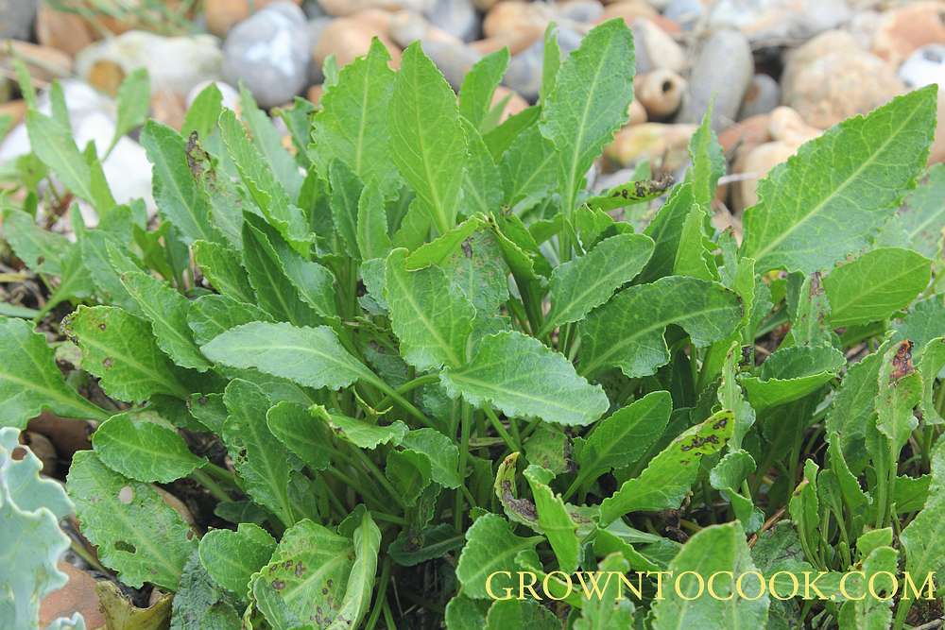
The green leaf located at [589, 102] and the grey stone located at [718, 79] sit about 0.31 m from each other.
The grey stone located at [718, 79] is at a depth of 0.74 m.
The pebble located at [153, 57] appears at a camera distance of 0.78 m.
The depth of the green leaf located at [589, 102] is 0.45 m.
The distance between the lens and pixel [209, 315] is 0.43 m.
